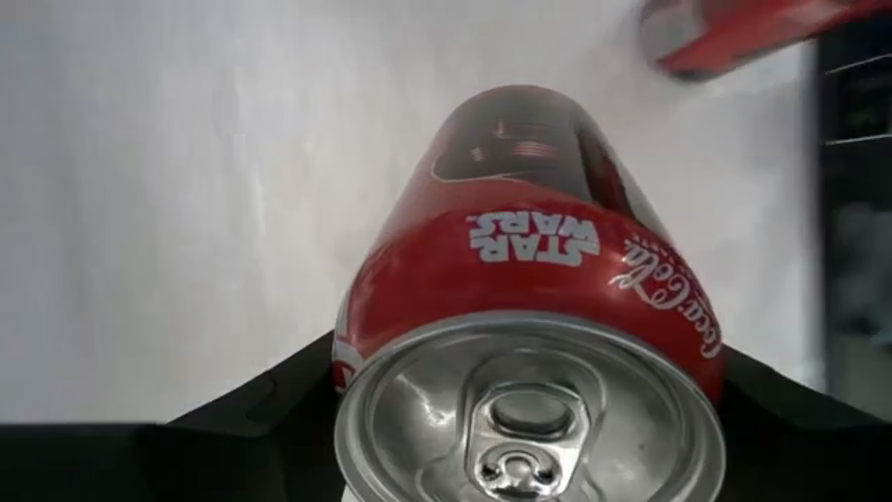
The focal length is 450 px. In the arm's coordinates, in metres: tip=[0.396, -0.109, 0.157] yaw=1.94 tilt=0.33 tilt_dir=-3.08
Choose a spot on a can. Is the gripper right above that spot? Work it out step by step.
Can: at (537, 307)
Where the gripper would land: (491, 334)
Error right in the picture ≈ -0.004 m
Error up in the picture ≈ 0.014 m
Picture right, in the arm's axes = (cos(yaw), sin(yaw)) = (cos(1.94), sin(1.94)) = (-0.361, 0.933)
Picture up, in the arm's axes = (-sin(yaw), cos(yaw)) = (-0.933, -0.361)
Move = error right * picture right + error up * picture up = -0.004 * (-0.361, 0.933) + 0.014 * (-0.933, -0.361) = (-0.012, -0.009) m
Goal = tip + move = (0.396, -0.109) + (-0.012, -0.009) = (0.384, -0.118) m
Length of the move = sqrt((-0.012)^2 + (-0.009)^2) = 0.015 m
Lined up (within 0.02 m)? 0.015 < 0.02, so yes
